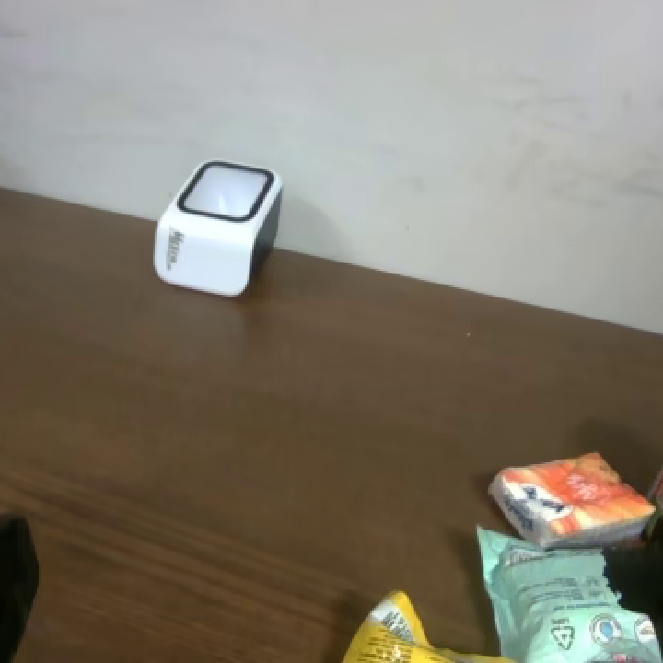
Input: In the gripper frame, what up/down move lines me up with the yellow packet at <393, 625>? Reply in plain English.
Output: The TCP, moving up or down in the end effector's frame to center on the yellow packet at <393, 625>, needs to go 13.5 centimeters down.
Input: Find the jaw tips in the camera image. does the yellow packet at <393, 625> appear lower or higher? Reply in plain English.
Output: In the camera image, the yellow packet at <393, 625> appears lower than the jaw tips.
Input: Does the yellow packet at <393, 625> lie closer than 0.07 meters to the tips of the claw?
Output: No
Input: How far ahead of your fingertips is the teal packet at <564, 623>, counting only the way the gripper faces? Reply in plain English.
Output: Along the tool axis, the teal packet at <564, 623> sits beyond the tool tip by 10.2 centimeters.
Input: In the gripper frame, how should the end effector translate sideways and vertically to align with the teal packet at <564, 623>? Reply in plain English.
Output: Aligning the claw with the teal packet at <564, 623> in the gripper frame takes 9.6 centimeters to the right and 14.2 centimeters down.
